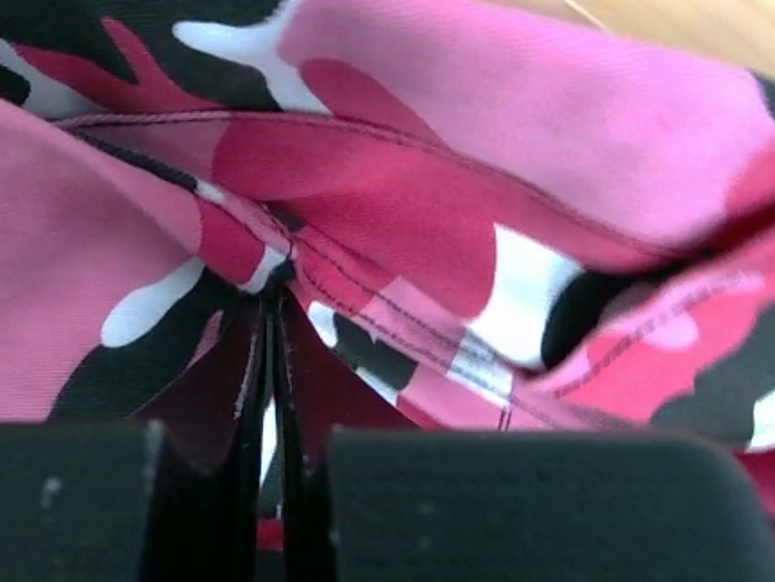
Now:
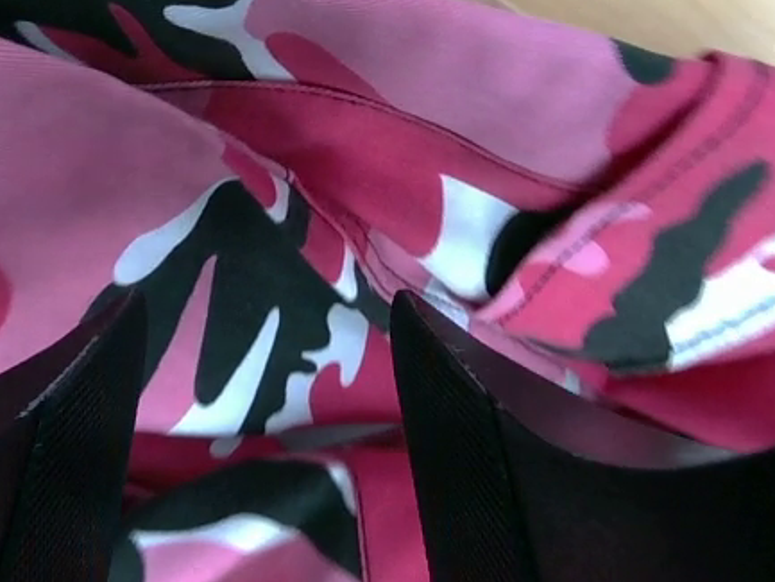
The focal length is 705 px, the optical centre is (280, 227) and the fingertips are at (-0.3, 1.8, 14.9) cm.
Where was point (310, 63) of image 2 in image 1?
[352, 95]
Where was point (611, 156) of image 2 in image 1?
[727, 216]
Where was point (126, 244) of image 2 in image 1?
[117, 301]
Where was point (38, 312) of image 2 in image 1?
[9, 382]
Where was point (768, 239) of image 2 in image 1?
out of view
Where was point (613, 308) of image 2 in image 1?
[693, 386]
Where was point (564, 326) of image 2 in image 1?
[633, 401]
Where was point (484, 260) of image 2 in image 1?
[541, 326]
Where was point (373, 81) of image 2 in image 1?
[429, 118]
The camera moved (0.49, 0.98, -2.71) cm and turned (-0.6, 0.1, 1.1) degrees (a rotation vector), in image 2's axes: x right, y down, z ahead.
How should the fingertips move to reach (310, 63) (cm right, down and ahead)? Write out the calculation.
Same point in image 1: (352, 95)
Lens distortion: small
With the camera's turn undone = (352, 95) rotated by (0.6, -0.1, -1.1) degrees = (348, 86)
Shift in x = 348 - 310 = 38 px
Pixels from centre = 348 - 280 = 68 px
Depth = (focal length * move right - pixels from centre * move ahead) / shift = (705 * 0.49 - 68 * (-2.71)) / 38 = (345.45 - (-184.28)) / 38 = 529.73 / 38 = 13.9 cm
Right of the camera = (x - centre x) * depth / focal length = (310 - 280) * 13.9 / 705 = 0.6 cm
Down from the camera = (y - centre y) * depth / focal length = (63 - 227) * 13.9 / 705 = -3.2 cm
Offset = (right, down, depth) - fingertips = (0.6, -3.2, 13.9) - (-0.3, 1.8, 14.9) = (0.9, -5.0, -1.0) cm
Between the fingers? no
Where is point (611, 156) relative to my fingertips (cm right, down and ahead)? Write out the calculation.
Same point in image 1: (727, 216)
Lens distortion: small
With the camera's turn undone = (727, 216) rotated by (0.6, -0.1, -1.1) degrees = (725, 200)
Shift in x = 725 - 611 = 114 px
Pixels from centre = 725 - 280 = 445 px
Depth = (focal length * move right - pixels from centre * move ahead) / shift = (705 * 0.49 - 445 * (-2.71)) / 114 = (345.45 - (-1205.95)) / 114 = 1551.4 / 114 = 13.6 cm
Right of the camera = (x - centre x) * depth / focal length = (611 - 280) * 13.6 / 705 = 6.4 cm
Down from the camera = (y - centre y) * depth / focal length = (156 - 227) * 13.6 / 705 = -1.4 cm
Offset = (right, down, depth) - fingertips = (6.4, -1.4, 13.6) - (-0.3, 1.8, 14.9) = (6.7, -3.2, -1.3) cm
Between the fingers? no
